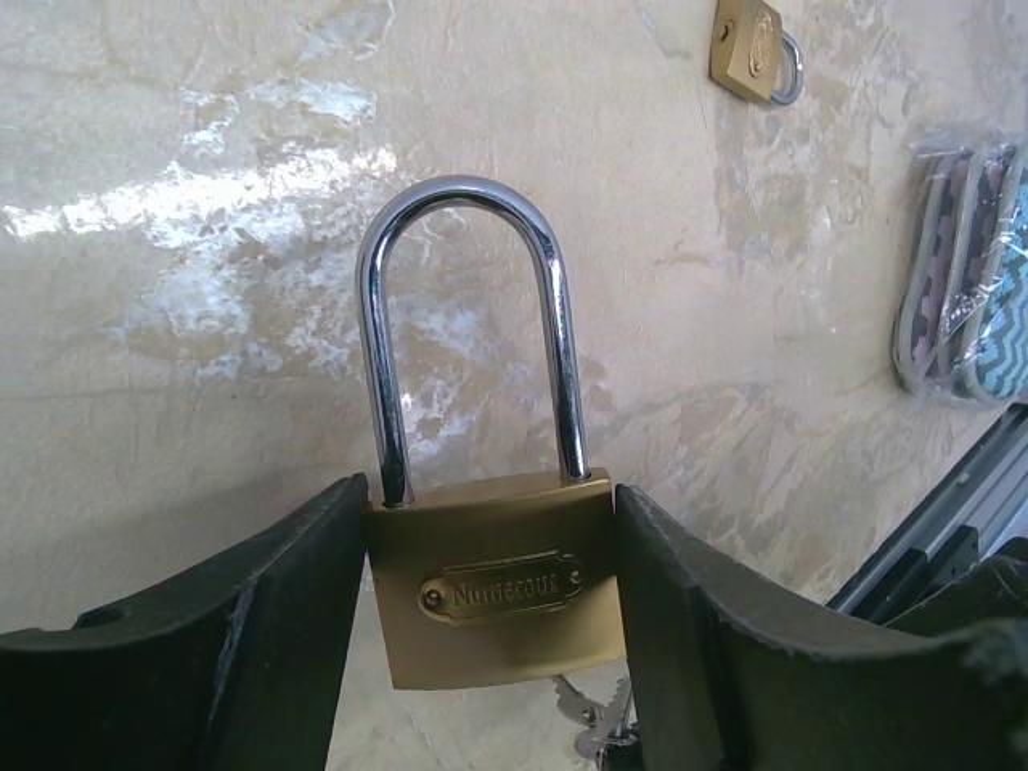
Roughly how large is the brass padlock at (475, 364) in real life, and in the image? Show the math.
Real size ≈ 11.5 cm
Edges: (461, 177), (501, 682)
Size in pixels = √((501 − 461)² + (682 − 177)²) = 507 px
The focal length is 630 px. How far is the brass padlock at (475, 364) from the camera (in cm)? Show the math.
Distance from the camera = focal length × real size / size in pixels = 630 × 11.5 / 507 = 14.3 cm
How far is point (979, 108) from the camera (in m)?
0.42
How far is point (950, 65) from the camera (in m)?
0.39
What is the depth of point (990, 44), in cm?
42.1
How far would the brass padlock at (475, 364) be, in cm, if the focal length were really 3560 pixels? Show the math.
Distance from the camera = focal length × real size / size in pixels = 3560 × 11.5 / 507 = 80.7 cm
